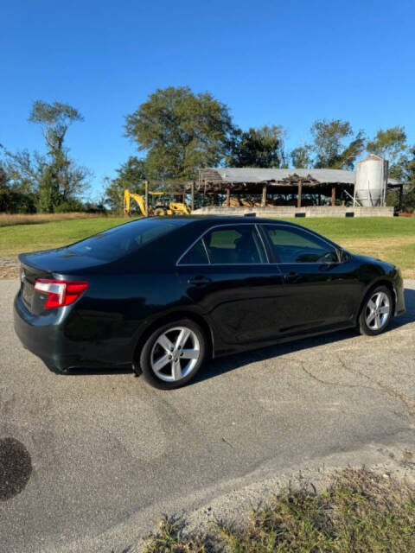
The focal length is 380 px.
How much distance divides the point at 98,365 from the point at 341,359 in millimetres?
2592

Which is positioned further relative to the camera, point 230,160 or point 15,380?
point 230,160

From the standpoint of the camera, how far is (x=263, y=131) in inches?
2343

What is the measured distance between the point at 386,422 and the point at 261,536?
1.54 meters

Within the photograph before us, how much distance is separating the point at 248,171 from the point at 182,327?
35.8m

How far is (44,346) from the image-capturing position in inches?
116

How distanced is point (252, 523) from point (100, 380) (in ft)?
6.74

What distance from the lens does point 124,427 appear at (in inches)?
110

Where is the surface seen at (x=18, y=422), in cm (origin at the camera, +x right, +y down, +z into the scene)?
(-141, 109, 281)

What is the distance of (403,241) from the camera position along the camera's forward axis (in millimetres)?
17031

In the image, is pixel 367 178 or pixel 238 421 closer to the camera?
pixel 238 421

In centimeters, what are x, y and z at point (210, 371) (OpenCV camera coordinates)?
(3, 95, 378)

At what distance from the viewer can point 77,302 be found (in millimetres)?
2885

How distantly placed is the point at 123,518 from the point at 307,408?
1703 millimetres

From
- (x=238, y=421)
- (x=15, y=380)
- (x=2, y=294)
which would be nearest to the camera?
(x=238, y=421)

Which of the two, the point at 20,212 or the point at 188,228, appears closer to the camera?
the point at 188,228

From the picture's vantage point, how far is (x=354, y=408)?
10.2ft

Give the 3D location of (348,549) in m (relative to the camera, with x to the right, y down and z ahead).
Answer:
(0.66, 1.29, 1.77)

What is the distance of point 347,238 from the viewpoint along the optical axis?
1889cm

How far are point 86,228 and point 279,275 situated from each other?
21301mm

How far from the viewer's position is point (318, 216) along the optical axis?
3092 cm

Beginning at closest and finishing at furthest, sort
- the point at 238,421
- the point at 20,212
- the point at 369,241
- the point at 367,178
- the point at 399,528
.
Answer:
the point at 399,528 < the point at 238,421 < the point at 369,241 < the point at 367,178 < the point at 20,212

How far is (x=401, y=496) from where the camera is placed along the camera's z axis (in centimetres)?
213
